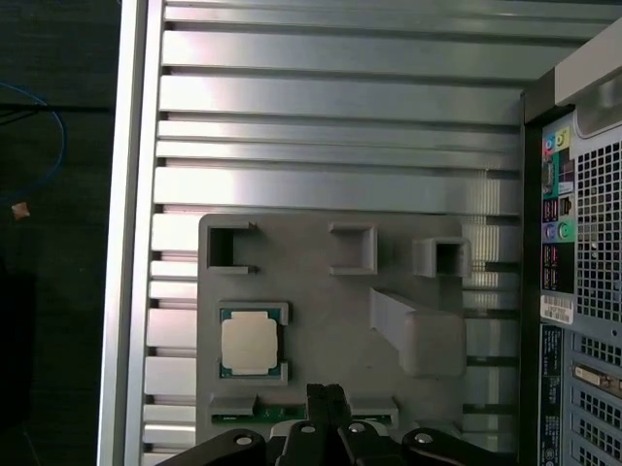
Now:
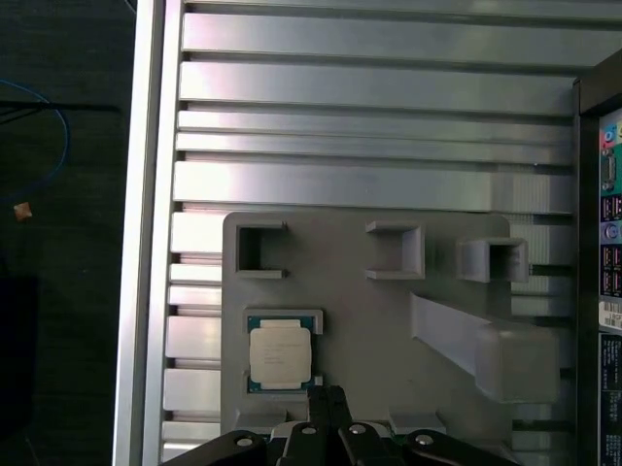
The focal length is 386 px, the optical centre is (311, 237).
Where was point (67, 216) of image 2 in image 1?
[64, 215]
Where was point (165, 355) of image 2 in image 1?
[146, 345]
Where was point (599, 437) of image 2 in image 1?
[539, 418]
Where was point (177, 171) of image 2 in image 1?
[157, 176]
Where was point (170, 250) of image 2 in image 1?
[151, 249]
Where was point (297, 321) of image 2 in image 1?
[265, 313]
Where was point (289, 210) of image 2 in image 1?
[259, 211]
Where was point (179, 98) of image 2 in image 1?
[159, 109]
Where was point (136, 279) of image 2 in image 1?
[120, 274]
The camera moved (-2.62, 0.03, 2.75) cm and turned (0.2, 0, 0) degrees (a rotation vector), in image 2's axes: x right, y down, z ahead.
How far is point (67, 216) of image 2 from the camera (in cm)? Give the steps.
In image 1: (64, 215)
Lens distortion: small
Corrected for the turn = (64, 215) rotated by (-0.2, 0, 0) degrees = (64, 216)
Shift in x = 64 - 67 = -3 px, too small to triangulate
Depth by eye ≈ 113.9 cm
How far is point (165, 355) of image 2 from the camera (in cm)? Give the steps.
In image 1: (146, 345)
Lens distortion: small
Corrected for the turn = (146, 345) rotated by (-0.2, 0, 0) degrees = (146, 346)
Shift in x = 146 - 165 = -19 px
Pixels from centre = 146 - 311 = -165 px
Depth = (focal length × move right - pixels from centre × move ahead) / shift = (386 × (-2.62) - (-165) × 2.75) / (-19) = (-1011.32 - (-453.75)) / (-19) = -557.57 / (-19) = 29.3 cm
